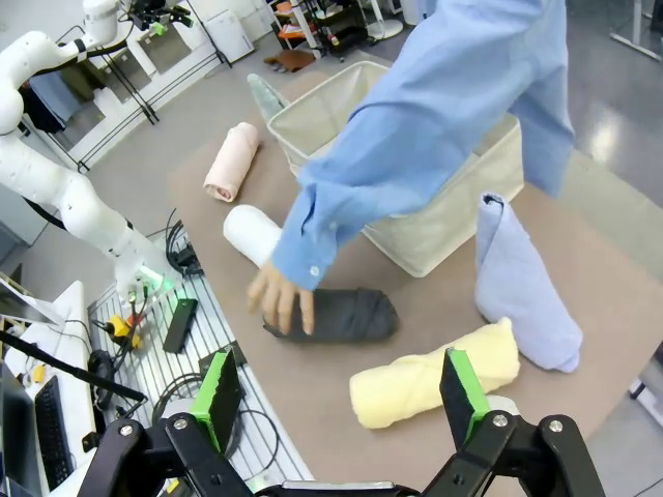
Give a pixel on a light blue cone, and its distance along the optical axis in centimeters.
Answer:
(515,281), 42.4 centimeters

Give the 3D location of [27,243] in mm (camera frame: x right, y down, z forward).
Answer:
(-3625, -152, 3412)

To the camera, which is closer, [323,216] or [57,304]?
[323,216]

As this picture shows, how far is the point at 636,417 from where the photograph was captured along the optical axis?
91.1 cm

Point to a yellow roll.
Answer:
(434, 376)

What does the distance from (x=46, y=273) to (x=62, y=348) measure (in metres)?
2.69

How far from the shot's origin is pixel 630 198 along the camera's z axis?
4.608 ft

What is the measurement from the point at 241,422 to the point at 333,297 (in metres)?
0.38

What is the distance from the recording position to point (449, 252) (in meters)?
0.60

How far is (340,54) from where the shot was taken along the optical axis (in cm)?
292.2

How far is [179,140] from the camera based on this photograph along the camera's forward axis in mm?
3018

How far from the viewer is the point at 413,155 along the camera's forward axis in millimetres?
416

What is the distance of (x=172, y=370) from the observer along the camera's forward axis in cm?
84.6

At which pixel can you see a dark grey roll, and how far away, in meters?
[347,314], 0.529 meters

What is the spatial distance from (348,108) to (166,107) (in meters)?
3.63

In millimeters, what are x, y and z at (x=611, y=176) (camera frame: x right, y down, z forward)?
(1416, -406, 1502)

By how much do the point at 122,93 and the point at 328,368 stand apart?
4.13 m

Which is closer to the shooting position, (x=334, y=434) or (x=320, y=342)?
(x=334, y=434)

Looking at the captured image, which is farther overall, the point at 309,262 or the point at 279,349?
the point at 279,349

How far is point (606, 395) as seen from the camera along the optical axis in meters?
0.39
